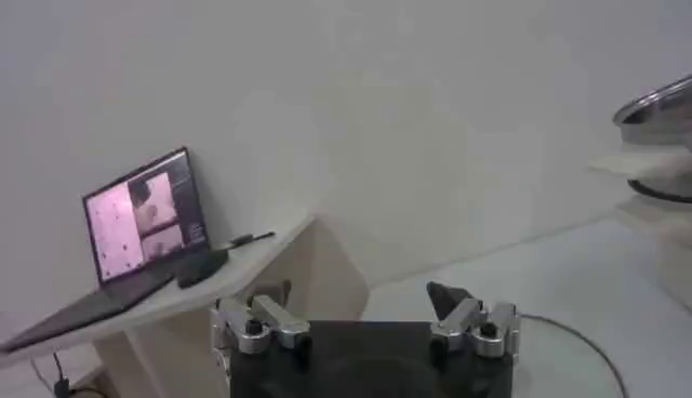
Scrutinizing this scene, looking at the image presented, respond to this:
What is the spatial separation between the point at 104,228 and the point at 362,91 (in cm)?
74.3

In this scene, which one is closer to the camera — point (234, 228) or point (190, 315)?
point (234, 228)

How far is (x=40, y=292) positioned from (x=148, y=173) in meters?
0.637

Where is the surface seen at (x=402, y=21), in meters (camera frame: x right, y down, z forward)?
(0.109, -0.329, 0.655)

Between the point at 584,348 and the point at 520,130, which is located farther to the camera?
the point at 520,130

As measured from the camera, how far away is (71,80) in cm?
88.3

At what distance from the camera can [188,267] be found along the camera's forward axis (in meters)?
0.561

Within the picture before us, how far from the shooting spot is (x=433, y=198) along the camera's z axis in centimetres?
71.8

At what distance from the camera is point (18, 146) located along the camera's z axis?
984mm

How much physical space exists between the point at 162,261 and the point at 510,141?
793 millimetres

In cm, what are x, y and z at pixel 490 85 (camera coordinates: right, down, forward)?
(26.5, -20.5, 64.1)

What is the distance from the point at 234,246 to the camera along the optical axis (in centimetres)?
71.2

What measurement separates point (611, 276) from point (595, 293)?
0.042 meters

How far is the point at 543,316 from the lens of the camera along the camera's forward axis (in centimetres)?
47.3

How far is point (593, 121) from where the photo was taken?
0.611m

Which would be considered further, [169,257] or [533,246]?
[169,257]

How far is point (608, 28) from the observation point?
573 mm
